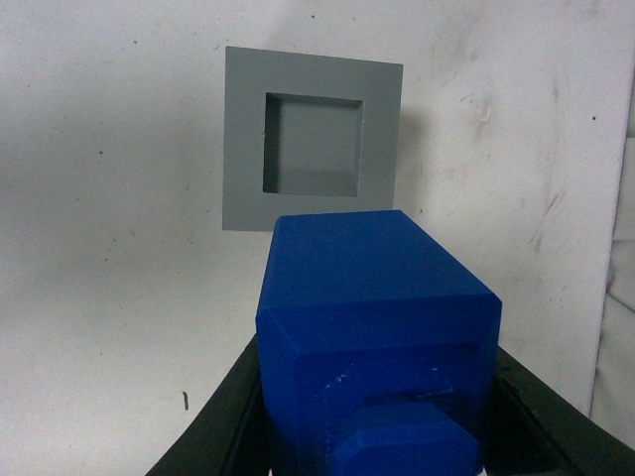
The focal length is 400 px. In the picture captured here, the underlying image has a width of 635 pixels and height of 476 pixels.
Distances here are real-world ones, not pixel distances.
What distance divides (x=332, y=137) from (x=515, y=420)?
0.566ft

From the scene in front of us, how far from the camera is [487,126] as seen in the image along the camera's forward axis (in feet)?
0.981

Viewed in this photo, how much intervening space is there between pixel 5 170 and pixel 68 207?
44 millimetres

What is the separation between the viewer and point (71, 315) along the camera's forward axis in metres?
0.270

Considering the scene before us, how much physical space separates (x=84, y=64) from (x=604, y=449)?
1.008 ft

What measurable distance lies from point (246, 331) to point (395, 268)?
0.227 meters

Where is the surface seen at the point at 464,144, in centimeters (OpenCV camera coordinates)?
(11.1, -7.4, 29.7)

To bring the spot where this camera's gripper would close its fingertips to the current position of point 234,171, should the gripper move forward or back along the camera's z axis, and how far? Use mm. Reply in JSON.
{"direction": "forward", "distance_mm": 100}

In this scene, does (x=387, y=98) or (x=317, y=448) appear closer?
(x=317, y=448)

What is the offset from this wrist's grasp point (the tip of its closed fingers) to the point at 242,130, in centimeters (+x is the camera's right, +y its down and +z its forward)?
(-4.6, -7.9, 9.8)

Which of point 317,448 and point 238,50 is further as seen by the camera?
point 238,50

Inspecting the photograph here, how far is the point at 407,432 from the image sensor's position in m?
0.063

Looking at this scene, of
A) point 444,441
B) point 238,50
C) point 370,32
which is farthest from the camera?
point 370,32

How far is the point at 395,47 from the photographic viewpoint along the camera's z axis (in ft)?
0.906

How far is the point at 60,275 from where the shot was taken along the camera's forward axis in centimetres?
26.5

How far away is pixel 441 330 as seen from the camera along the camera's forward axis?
0.071 m

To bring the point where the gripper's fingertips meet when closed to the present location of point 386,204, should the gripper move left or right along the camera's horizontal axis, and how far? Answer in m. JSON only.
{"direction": "right", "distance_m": 0.029}

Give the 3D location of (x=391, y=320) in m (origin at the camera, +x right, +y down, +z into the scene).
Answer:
(0.013, 0.014, 0.071)

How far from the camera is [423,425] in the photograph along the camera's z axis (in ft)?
0.209

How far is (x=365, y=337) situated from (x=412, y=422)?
16 mm

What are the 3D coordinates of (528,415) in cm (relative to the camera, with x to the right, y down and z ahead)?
(3.6, 3.0, 6.7)

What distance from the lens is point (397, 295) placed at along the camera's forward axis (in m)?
0.073

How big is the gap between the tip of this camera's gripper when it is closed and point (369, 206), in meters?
0.122

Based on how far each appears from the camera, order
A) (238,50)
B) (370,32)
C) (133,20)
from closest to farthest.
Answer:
(238,50) → (133,20) → (370,32)

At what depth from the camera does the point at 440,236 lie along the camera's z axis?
30.6 cm

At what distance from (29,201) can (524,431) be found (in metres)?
0.299

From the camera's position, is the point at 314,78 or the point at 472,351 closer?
the point at 472,351
